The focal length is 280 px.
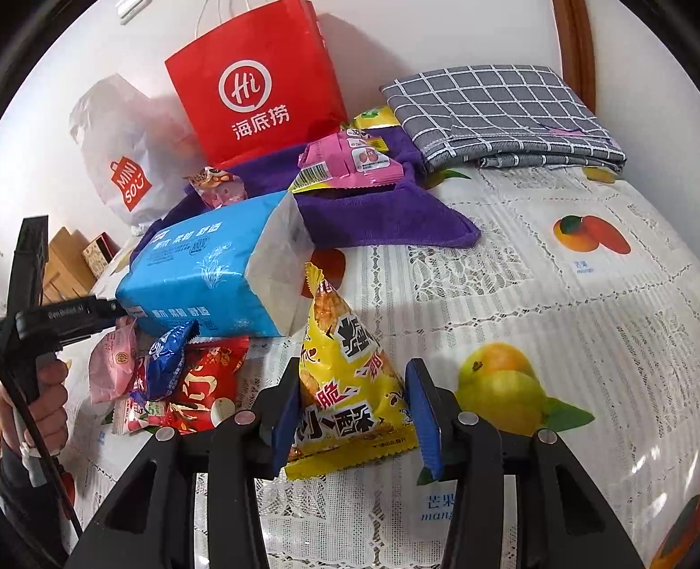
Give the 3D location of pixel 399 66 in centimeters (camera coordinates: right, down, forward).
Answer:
(8.1, -37.4, 35.8)

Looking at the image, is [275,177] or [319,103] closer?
[319,103]

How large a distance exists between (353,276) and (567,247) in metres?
0.16

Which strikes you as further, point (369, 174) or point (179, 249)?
point (369, 174)

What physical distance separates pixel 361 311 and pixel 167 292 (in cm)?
12.7

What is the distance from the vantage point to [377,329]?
6.02 inches

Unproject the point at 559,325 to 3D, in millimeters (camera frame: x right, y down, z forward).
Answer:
(116, 21, 119)

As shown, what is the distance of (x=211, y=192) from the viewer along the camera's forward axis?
0.965 ft

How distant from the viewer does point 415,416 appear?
0.09 meters

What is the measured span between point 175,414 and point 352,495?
103mm

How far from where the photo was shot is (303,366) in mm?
101

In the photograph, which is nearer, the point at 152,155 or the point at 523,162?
the point at 523,162

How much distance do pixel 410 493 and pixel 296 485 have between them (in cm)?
5.0

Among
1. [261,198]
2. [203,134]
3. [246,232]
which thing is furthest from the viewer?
[203,134]

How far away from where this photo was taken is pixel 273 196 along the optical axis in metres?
0.18

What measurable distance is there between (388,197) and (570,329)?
14.4 centimetres

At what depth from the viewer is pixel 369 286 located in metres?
0.18

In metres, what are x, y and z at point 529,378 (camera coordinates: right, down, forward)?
(0.086, 0.045, 0.107)

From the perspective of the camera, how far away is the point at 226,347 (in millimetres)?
147

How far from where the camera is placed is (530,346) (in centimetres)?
11.8

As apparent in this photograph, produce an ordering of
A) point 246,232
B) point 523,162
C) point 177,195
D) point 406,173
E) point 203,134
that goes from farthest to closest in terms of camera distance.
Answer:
point 177,195
point 203,134
point 523,162
point 406,173
point 246,232

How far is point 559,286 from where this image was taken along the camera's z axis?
0.14 m

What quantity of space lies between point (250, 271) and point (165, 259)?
0.08 meters
